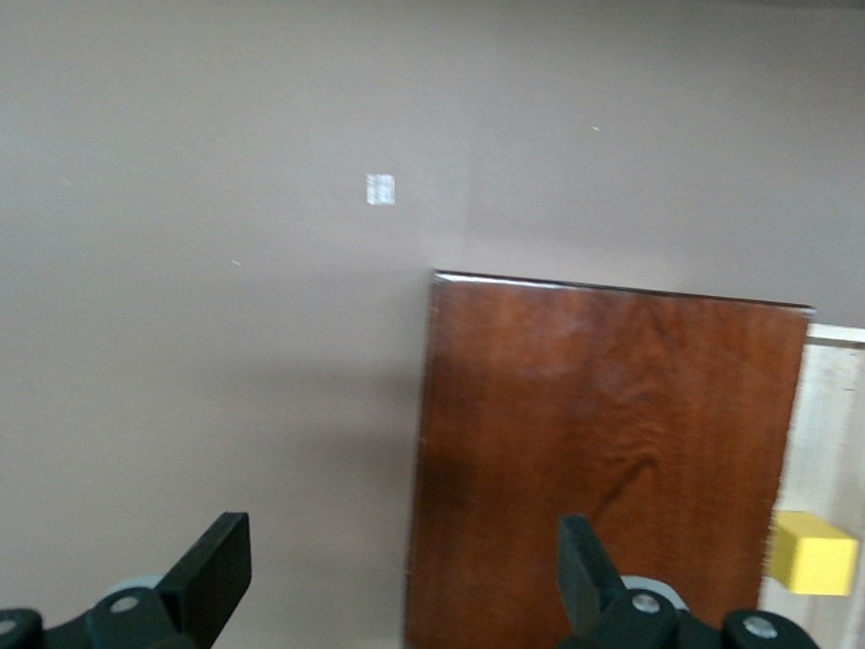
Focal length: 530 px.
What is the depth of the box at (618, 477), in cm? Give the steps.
Actual span ≈ 25.4 cm
Endpoints: (418, 459), (778, 492)
Span in pixels = √((778 − 418)² + (492 − 459)²) = 362 px
Depth = focal length × actual span ÷ span in pixels = 530 × 25.4 ÷ 362 = 37.2 cm
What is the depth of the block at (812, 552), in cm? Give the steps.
Actual span ≈ 6.7 cm
Endpoints: (806, 595), (818, 517)
Span in pixels = √((818 − 806)² + (595 − 517)²) = 79 px
Depth = focal length × actual span ÷ span in pixels = 530 × 6.7 ÷ 79 = 44.9 cm
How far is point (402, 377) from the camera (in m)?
0.559
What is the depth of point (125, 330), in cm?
54.3
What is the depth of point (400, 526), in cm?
57.8
